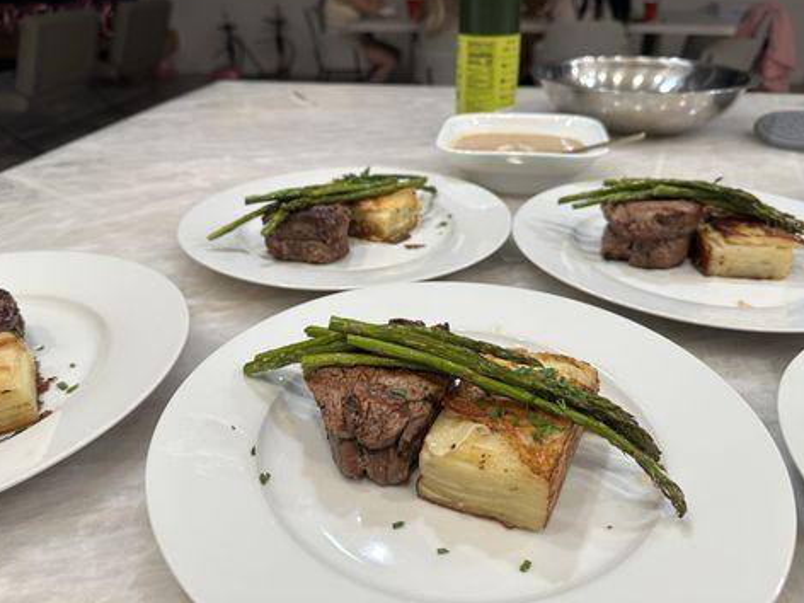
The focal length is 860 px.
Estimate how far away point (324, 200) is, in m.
0.67
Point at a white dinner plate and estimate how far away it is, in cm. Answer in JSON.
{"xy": [367, 261], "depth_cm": 65.6}
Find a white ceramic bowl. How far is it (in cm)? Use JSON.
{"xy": [522, 162], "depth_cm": 74.4}
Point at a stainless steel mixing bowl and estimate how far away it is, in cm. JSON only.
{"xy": [643, 91], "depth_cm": 98.1}
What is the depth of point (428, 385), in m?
0.45
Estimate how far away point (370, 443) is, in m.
0.43
